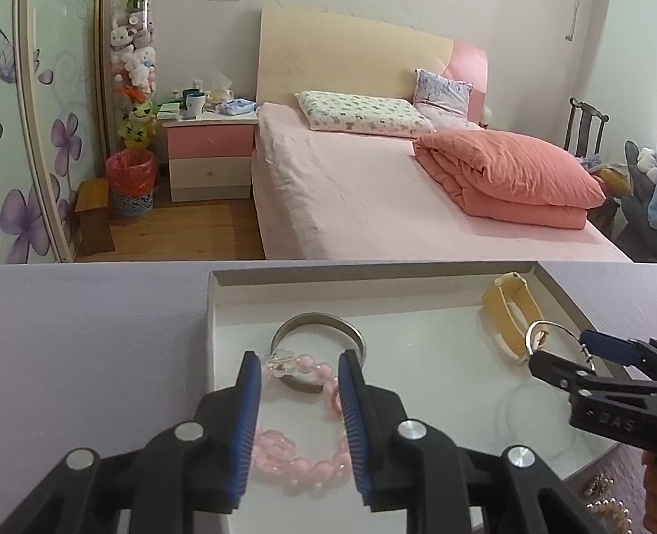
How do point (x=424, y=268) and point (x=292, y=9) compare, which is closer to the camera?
point (x=424, y=268)
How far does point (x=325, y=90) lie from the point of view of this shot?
74.9 inches
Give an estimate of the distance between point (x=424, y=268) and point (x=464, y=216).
38.2 inches
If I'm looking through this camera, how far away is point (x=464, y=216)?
46.8 inches
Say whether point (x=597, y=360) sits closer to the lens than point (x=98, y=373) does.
no
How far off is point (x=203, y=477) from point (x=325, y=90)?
83.3 inches
